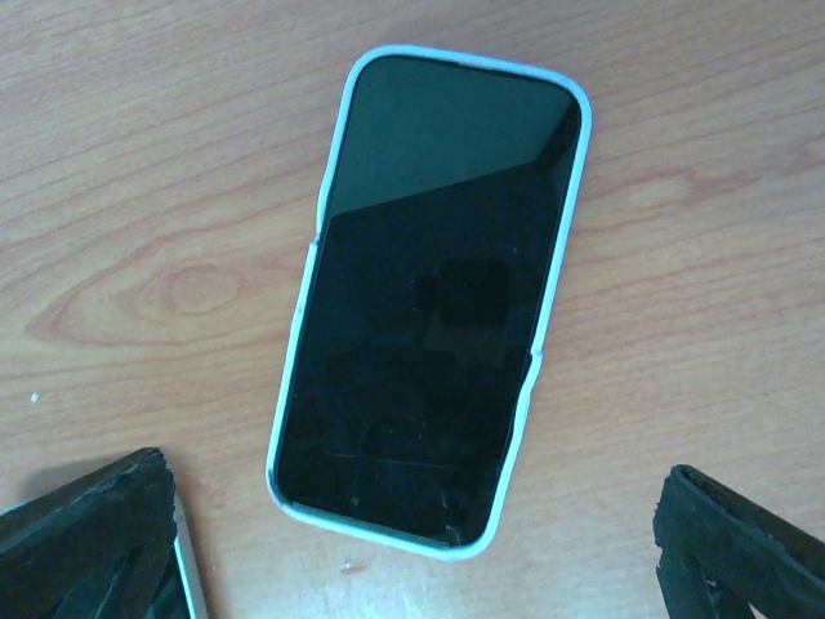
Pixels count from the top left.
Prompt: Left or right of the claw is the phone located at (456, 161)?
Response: Right.

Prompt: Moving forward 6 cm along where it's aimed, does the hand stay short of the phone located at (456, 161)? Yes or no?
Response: Yes.

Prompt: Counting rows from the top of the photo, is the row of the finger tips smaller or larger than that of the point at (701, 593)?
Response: Smaller.

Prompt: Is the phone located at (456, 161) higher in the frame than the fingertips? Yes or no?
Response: Yes.

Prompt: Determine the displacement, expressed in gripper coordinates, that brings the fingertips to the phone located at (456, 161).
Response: 1.1 cm to the right, 4.1 cm up, 8.6 cm forward.

